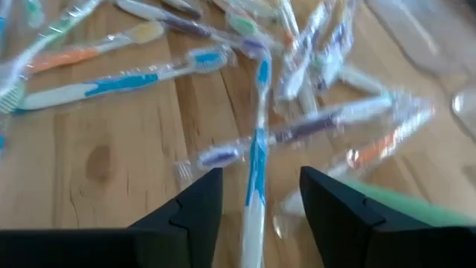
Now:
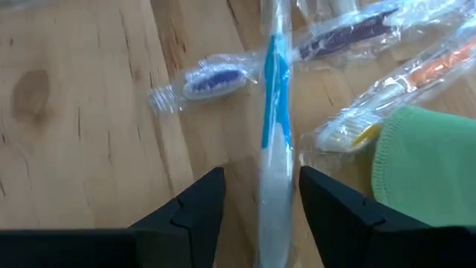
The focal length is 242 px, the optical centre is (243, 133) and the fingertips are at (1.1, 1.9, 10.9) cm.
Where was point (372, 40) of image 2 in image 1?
[326, 131]
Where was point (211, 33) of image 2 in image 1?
[217, 124]
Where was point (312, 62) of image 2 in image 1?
[283, 146]
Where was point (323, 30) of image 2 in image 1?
[292, 124]
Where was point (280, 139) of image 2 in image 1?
[257, 201]
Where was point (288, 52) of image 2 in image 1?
[266, 140]
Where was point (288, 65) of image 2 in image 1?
[266, 148]
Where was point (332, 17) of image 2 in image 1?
[299, 116]
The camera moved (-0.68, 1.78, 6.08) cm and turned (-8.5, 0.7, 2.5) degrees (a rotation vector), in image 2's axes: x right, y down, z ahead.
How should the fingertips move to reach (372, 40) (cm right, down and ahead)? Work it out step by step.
In image 1: (326, 131)
Lens distortion: small
Corrected for the turn = (326, 131) rotated by (8.5, -0.7, -2.5) degrees = (323, 91)
Parallax in y = 91 - 40 = 51 px
Pixels from centre = 91 - 133 = -42 px
Depth = (focal length * move down - pixels from centre * move ahead) / parallax = (242 * 1.78 - (-42) * 6.08) / 51 = (430.76 - (-255.36)) / 51 = 686.12 / 51 = 13.5 cm
Right of the camera = (x - centre x) * depth / focal length = (372 - 243) * 13.5 / 242 = 7.2 cm
Down from the camera = (y - centre y) * depth / focal length = (40 - 133) * 13.5 / 242 = -5.2 cm
Offset = (right, down, depth) - fingertips = (7.2, -5.2, 13.5) - (1.1, 1.9, 10.9) = (6.1, -7.1, 2.6) cm
Is that point where the fingertips would close? no
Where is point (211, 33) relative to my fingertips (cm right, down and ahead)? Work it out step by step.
In image 1: (217, 124)
Lens distortion: small
Corrected for the turn = (217, 124) rotated by (8.5, -0.7, -2.5) degrees = (212, 89)
Parallax in y = 89 - 33 = 56 px
Pixels from centre = 89 - 133 = -44 px
Depth = (focal length * move down - pixels from centre * move ahead) / parallax = (242 * 1.78 - (-44) * 6.08) / 56 = (430.76 - (-267.52)) / 56 = 698.28 / 56 = 12.5 cm
Right of the camera = (x - centre x) * depth / focal length = (211 - 243) * 12.5 / 242 = -1.7 cm
Down from the camera = (y - centre y) * depth / focal length = (33 - 133) * 12.5 / 242 = -5.2 cm
Offset = (right, down, depth) - fingertips = (-1.7, -5.2, 12.5) - (1.1, 1.9, 10.9) = (-2.8, -7.1, 1.6) cm
Is that point where the fingertips would close? no
